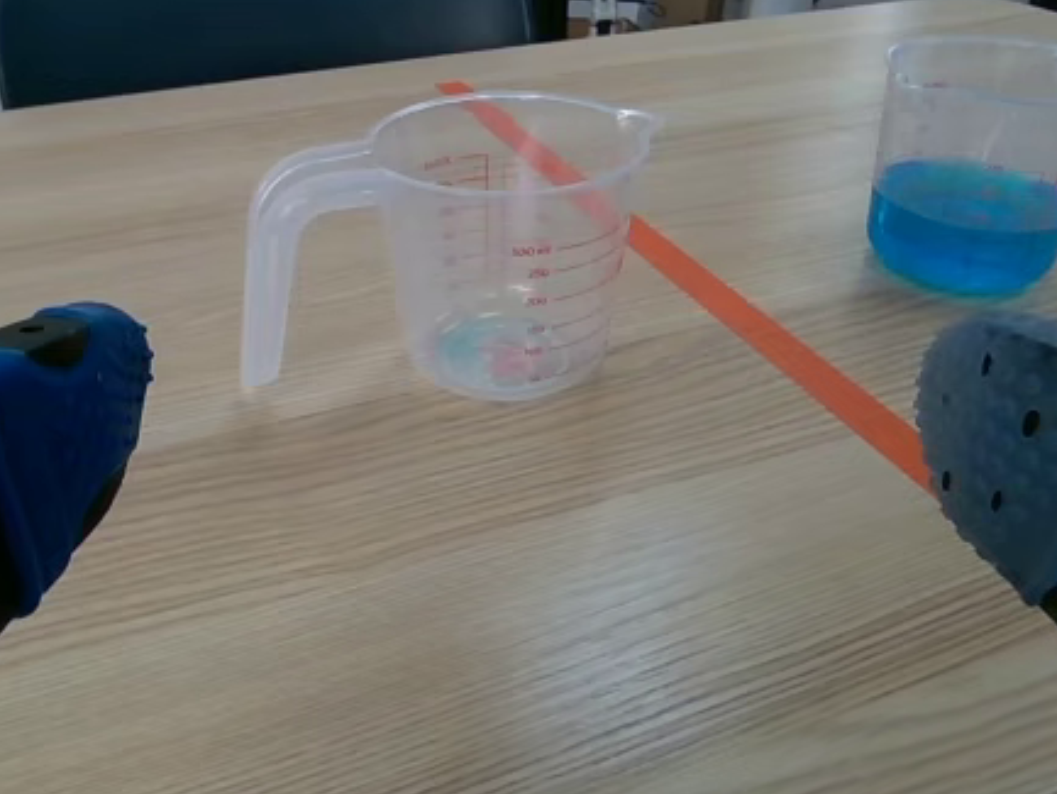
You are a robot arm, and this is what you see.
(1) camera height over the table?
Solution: 20.0 cm.
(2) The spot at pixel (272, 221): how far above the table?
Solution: 7.1 cm.
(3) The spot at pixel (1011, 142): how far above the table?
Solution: 6.9 cm.
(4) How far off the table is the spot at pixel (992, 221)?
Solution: 3.7 cm.
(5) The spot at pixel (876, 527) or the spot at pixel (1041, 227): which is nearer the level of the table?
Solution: The spot at pixel (876, 527).
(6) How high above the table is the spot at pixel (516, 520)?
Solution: 0.0 cm.
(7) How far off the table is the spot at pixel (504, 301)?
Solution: 4.6 cm.
